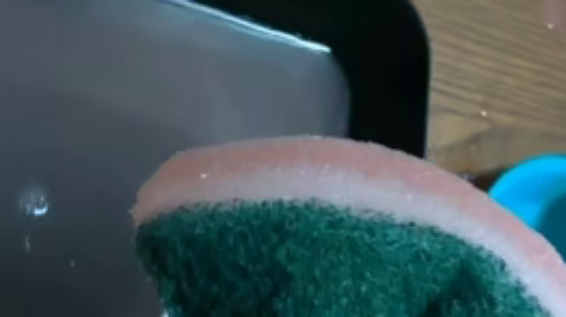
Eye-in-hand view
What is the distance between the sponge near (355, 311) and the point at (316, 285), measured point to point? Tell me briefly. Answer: approx 5 mm
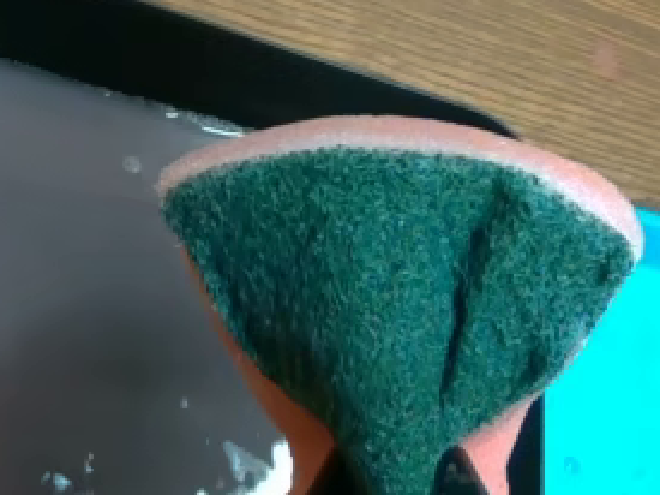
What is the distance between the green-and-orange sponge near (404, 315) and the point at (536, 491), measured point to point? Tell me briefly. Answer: approx 135 mm
